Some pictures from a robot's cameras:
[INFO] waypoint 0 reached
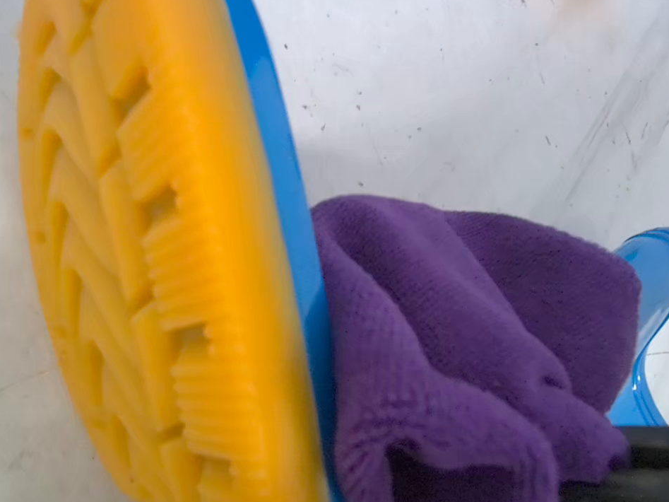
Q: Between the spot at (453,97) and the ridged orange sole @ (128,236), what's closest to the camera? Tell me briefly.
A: The ridged orange sole @ (128,236).
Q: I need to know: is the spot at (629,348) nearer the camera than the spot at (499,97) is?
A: Yep
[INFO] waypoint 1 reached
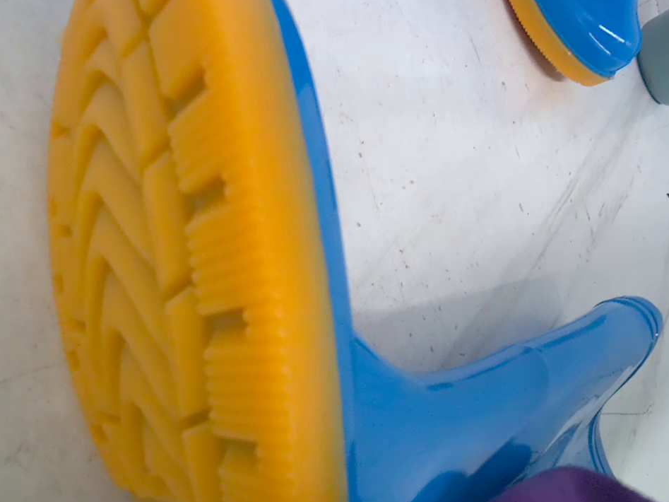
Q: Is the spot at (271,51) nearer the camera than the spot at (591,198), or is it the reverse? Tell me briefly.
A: Closer: the spot at (271,51)
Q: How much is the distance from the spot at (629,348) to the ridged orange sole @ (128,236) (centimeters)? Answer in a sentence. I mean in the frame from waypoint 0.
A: That's roughly 11.9 cm.
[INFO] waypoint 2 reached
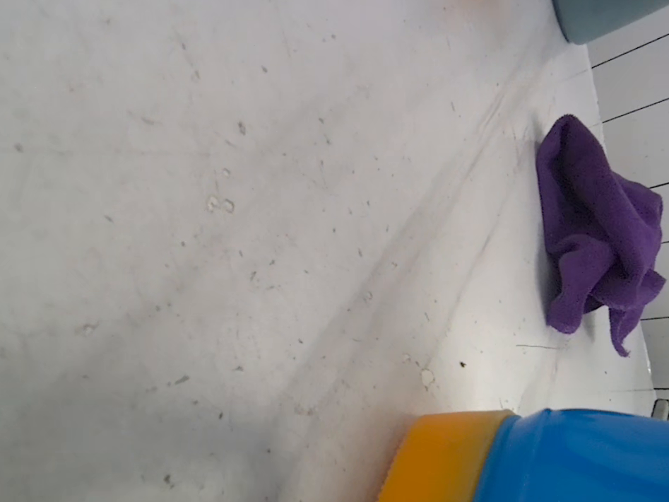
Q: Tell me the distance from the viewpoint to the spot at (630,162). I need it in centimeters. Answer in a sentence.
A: It's 63.1 cm away.
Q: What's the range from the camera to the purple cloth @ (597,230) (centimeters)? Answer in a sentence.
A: It's roughly 32.7 cm from the lens.
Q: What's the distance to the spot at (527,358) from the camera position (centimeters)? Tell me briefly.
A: Depth: 27.2 cm.
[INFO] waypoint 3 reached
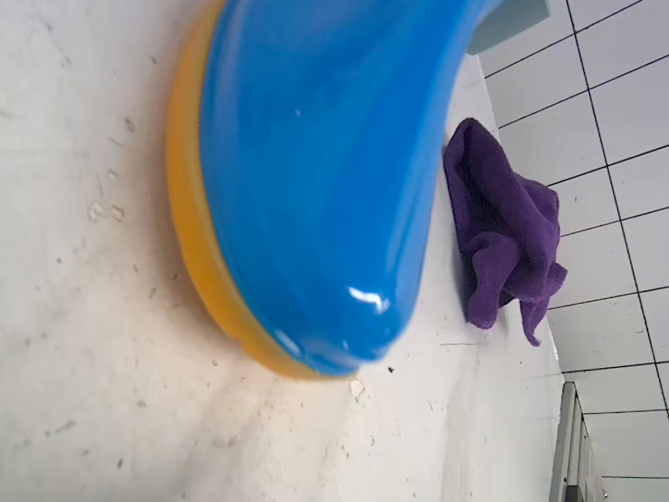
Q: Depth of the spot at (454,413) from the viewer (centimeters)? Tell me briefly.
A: Looks like 24.8 cm.
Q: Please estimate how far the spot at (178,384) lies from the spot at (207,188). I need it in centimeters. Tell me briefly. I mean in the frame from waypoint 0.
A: Looks like 2.6 cm.
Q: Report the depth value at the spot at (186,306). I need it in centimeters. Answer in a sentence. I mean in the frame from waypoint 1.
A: I'd say 6.4 cm.
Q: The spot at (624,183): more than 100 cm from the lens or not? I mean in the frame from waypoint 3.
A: Nope
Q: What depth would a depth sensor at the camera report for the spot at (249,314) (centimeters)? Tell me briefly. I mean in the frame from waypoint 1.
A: Roughly 5.7 cm.
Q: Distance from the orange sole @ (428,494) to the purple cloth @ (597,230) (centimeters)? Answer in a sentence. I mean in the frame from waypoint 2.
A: That's roughly 25.1 cm.
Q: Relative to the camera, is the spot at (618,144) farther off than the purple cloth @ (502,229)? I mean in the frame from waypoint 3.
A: Yep
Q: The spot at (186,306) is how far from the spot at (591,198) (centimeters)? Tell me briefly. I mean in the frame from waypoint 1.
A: approx 34.8 cm
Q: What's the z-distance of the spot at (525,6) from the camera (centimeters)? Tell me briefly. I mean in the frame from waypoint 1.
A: 32.3 cm from the camera.
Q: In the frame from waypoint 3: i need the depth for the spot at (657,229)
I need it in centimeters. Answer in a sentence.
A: The camera is 61.5 cm from the spot at (657,229).
